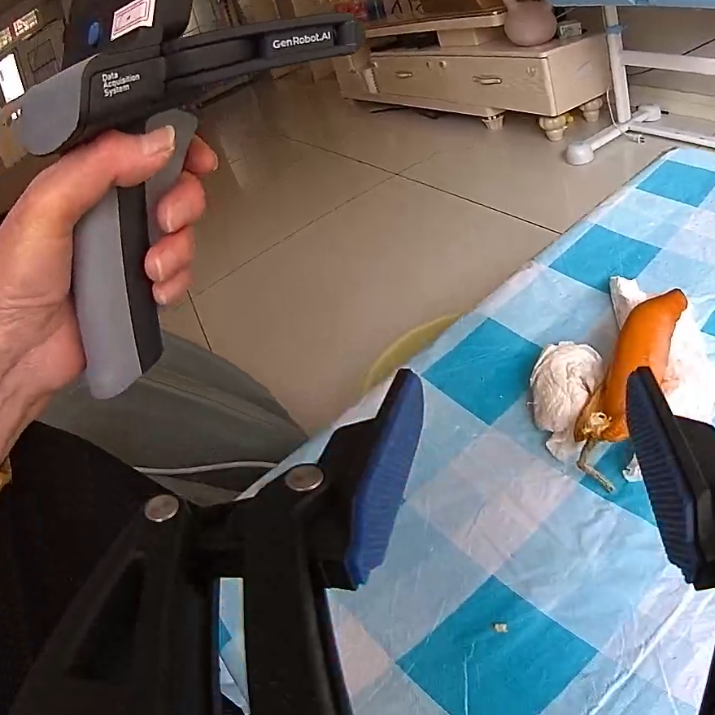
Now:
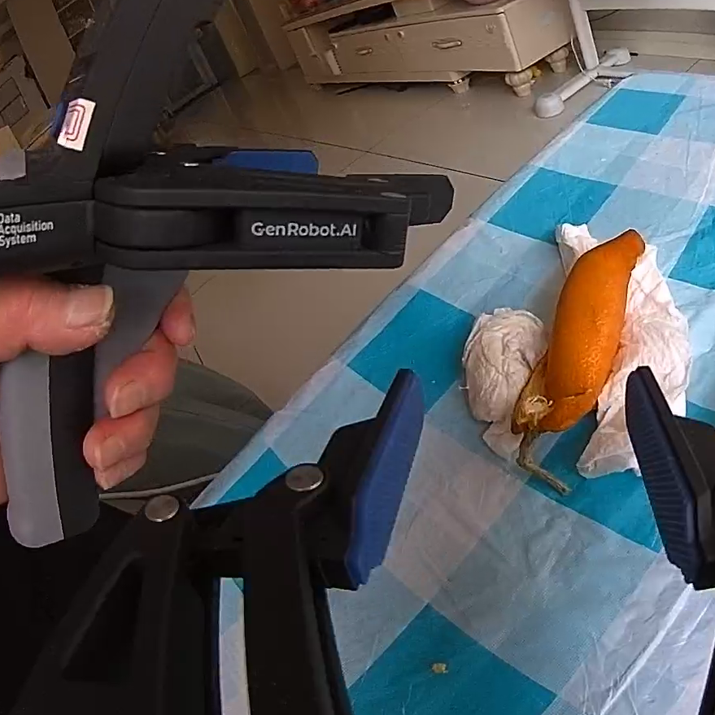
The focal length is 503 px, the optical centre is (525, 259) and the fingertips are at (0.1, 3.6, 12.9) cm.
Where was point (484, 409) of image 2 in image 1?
[549, 421]
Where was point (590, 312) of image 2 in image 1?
[642, 352]
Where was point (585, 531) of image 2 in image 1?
[627, 522]
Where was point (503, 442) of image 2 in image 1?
[564, 449]
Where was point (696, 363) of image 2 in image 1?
out of view
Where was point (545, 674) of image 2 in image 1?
[590, 634]
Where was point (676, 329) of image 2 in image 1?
[706, 371]
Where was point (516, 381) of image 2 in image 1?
[578, 401]
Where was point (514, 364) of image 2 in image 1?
[577, 387]
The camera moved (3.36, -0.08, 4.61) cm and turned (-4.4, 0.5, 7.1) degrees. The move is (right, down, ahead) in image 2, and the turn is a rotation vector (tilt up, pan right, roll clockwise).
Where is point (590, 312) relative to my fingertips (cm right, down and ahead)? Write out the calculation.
Same point in image 1: (642, 352)
Lens distortion: too large to triangulate
Estimated depth ≈ 17.7 cm
Right of the camera = (x − centre x) × depth / focal length = (590 − 525) × 17.7 / 503 = 2.3 cm
Down from the camera = (y − centre y) × depth / focal length = (312 − 259) × 17.7 / 503 = 1.9 cm
From the fingertips = (right, down, depth) − fingertips = (2.3, 1.9, 17.7) − (0.1, 3.6, 12.9) = (2.2, -1.7, 4.8) cm
Would the fingertips close on that exact spot? no
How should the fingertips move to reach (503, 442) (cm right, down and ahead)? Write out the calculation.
Same point in image 1: (564, 449)
Lens distortion: small
Corrected for the turn = (564, 449) rotated by (4.4, -0.5, -7.1) degrees = (579, 400)
Parallax in x = 579 − 503 = 76 px
Pixels from centre = 579 − 525 = 54 px
Depth = (focal length × move right − pixels from centre × move ahead) / parallax = (503 × 3.36 − 54 × 4.61) / 76 = (1690.08 − 248.94) / 76 = 1441.14 / 76 = 19.0 cm
Right of the camera ≈ -0.9 cm
Down from the camera ≈ 7.3 cm
From the fingertips = (right, down, depth) − fingertips = (-0.9, 7.3, 19.0) − (0.1, 3.6, 12.9) = (-1.0, 3.7, 6.1) cm
Would the fingertips close on that exact spot? no
